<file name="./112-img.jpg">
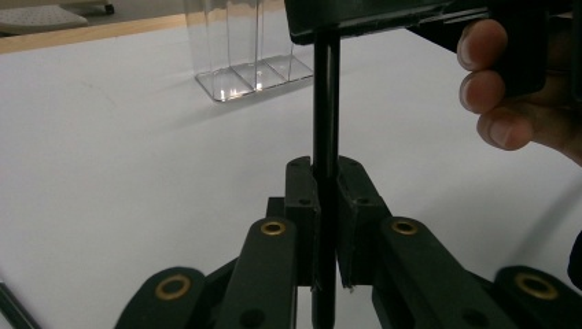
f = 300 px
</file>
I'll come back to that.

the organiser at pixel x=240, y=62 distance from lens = 0.273 m.
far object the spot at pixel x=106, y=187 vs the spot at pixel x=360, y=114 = The spot at pixel x=360, y=114.
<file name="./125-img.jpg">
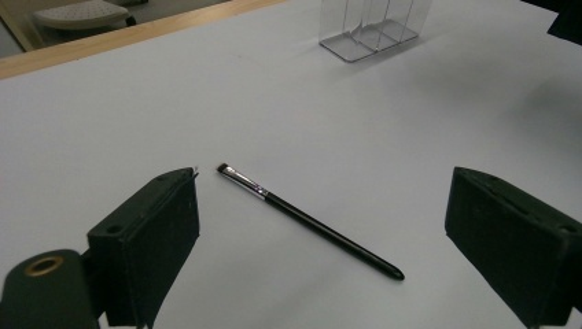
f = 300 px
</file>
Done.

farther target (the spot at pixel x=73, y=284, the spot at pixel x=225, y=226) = The spot at pixel x=225, y=226.
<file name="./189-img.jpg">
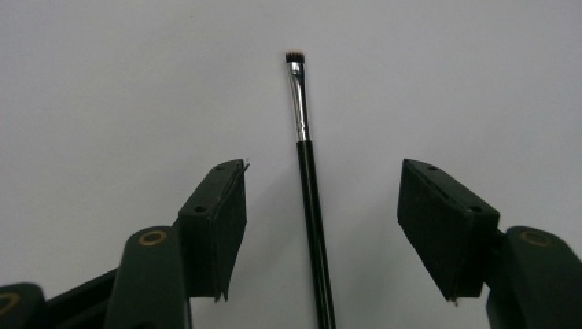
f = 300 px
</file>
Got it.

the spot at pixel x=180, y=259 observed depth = 0.060 m.
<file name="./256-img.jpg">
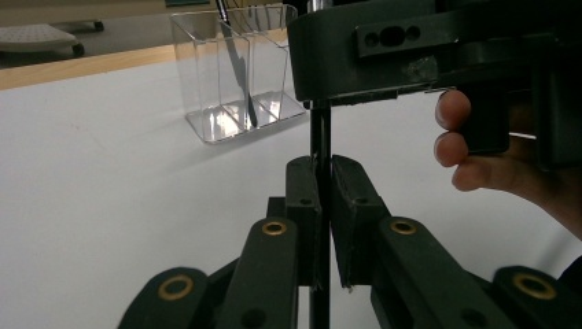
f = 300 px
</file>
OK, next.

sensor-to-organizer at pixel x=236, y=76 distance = 0.256 m.
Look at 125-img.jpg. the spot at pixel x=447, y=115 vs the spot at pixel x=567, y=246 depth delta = 0.221 m.
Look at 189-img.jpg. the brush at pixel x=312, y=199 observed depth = 0.138 m.
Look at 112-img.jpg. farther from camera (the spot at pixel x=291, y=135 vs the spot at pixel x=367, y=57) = The spot at pixel x=367, y=57.
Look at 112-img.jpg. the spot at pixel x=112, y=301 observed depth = 0.159 m.
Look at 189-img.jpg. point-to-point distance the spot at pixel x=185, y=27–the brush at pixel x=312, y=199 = 0.113 m.
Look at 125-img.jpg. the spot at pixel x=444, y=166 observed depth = 0.241 m.
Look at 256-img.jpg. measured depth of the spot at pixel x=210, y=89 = 0.250 m.
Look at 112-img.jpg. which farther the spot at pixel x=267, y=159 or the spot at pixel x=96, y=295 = The spot at pixel x=267, y=159.
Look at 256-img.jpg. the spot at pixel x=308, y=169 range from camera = 0.090 m.
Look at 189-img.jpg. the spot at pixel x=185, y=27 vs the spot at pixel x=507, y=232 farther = The spot at pixel x=185, y=27.
